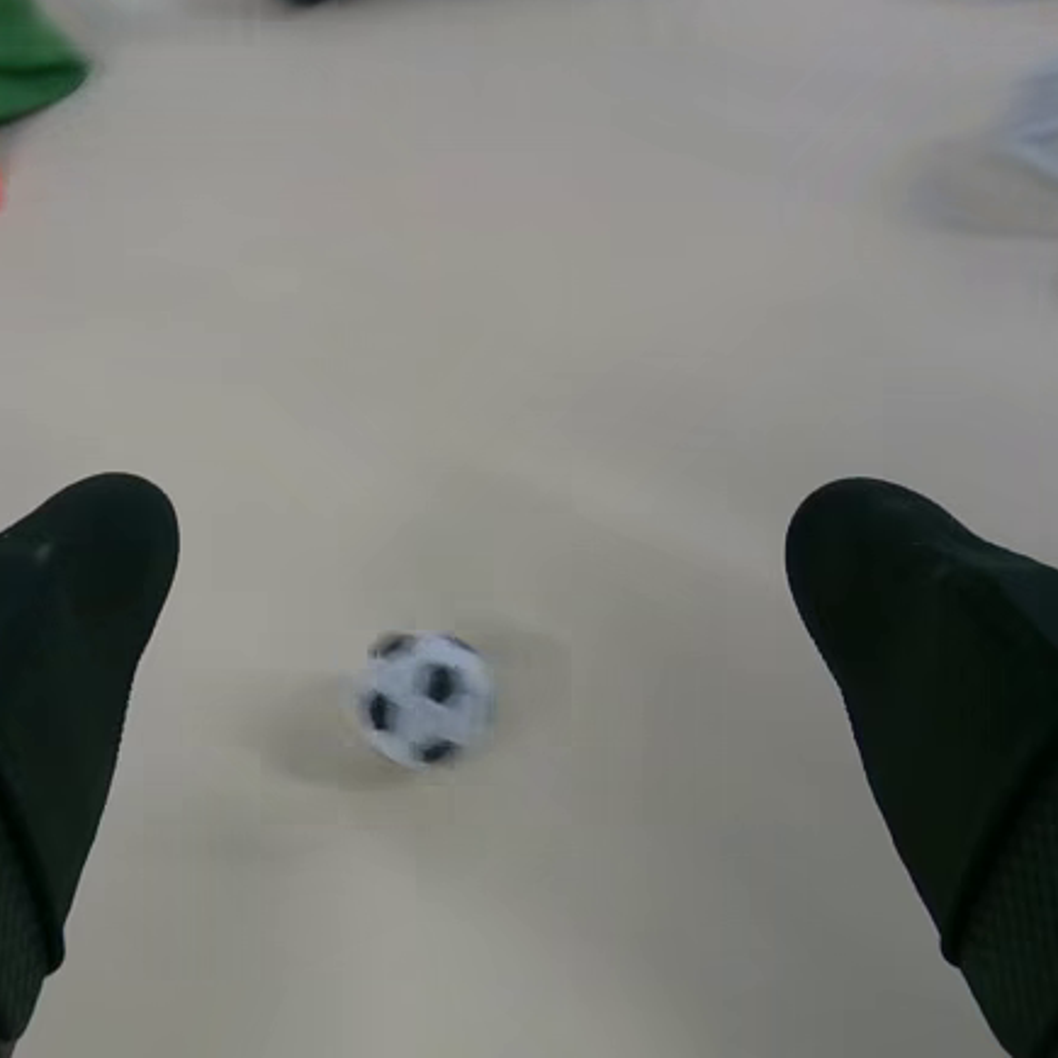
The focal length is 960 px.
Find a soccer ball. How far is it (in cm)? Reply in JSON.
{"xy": [424, 699], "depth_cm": 15.3}
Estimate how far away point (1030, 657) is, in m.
0.07
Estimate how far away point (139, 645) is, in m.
0.09
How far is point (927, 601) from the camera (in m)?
0.08
